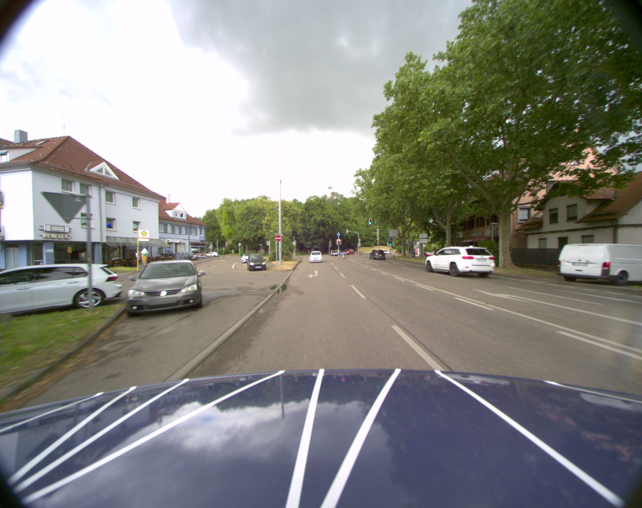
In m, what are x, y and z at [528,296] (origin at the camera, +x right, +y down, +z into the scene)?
(7.05, 1.37, 7.72)

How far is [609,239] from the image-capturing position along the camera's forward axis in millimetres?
15950

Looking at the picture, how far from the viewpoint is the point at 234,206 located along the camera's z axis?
7852 cm

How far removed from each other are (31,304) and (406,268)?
20.7 meters

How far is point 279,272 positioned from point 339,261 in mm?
13524

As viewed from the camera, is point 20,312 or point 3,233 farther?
point 3,233

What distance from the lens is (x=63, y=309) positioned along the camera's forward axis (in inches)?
261

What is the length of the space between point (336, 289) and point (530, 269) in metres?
19.9

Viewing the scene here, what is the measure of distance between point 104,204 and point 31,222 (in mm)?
5530

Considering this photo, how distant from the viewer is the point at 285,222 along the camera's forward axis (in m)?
39.5

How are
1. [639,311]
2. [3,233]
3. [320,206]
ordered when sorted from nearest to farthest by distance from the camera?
[639,311], [3,233], [320,206]

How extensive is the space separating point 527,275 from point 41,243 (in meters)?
39.0

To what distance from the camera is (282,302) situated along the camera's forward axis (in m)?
8.11

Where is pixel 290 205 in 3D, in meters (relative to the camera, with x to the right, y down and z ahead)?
(-6.01, -9.69, 42.96)

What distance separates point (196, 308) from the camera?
6296mm

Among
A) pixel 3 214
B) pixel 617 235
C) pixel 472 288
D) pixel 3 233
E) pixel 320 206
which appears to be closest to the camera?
pixel 472 288

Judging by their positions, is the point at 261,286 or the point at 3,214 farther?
the point at 3,214

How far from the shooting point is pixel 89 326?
5.14 meters

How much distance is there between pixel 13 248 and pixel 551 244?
158 ft

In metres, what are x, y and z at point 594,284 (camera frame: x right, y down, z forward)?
(13.65, 1.41, 11.30)

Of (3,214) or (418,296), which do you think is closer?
(418,296)

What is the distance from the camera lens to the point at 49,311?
6.47 meters

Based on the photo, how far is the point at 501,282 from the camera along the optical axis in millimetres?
11298
